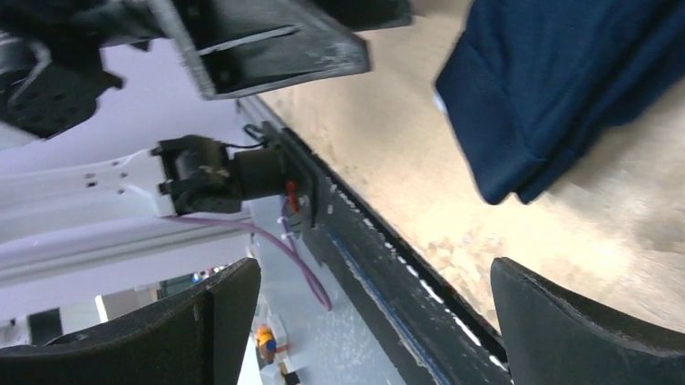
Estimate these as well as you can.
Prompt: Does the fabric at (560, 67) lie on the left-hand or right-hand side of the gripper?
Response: right

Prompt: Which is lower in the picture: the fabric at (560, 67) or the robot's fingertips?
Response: the robot's fingertips

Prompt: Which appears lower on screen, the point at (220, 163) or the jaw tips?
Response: the jaw tips

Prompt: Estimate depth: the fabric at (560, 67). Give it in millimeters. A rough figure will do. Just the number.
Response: 131

